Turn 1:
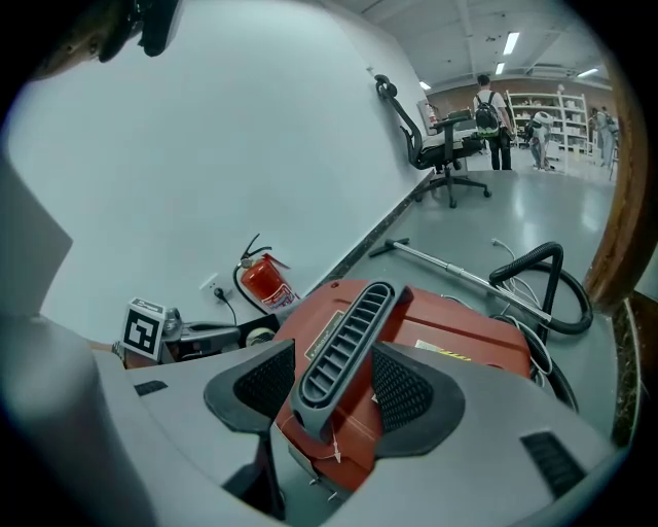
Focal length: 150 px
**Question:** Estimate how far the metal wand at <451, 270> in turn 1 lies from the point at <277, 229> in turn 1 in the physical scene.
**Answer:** It comes to 74.0 centimetres.

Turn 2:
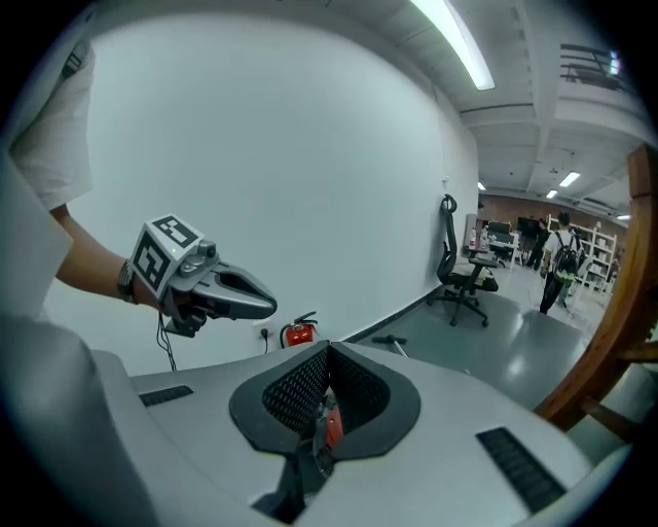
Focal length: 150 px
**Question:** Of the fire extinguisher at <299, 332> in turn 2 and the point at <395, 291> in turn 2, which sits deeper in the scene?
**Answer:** The point at <395, 291> in turn 2 is the farther one.

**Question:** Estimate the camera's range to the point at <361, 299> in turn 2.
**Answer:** Somewhere near 99.8 centimetres.

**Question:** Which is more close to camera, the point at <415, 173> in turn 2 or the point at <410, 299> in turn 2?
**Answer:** Going with the point at <415, 173> in turn 2.

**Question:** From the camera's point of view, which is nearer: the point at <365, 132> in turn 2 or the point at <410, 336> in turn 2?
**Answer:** The point at <365, 132> in turn 2 is the nearer one.

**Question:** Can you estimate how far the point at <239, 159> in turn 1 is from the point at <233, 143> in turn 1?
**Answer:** About 6.8 centimetres.

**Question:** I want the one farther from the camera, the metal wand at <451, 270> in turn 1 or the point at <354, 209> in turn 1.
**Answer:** the point at <354, 209> in turn 1

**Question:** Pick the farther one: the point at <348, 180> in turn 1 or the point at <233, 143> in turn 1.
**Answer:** The more distant is the point at <348, 180> in turn 1.

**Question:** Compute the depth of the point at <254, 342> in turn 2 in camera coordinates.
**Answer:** Its depth is about 67.7 centimetres.

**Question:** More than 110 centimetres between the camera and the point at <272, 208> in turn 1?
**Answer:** no

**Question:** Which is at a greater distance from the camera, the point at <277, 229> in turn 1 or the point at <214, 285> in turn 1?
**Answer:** the point at <277, 229> in turn 1

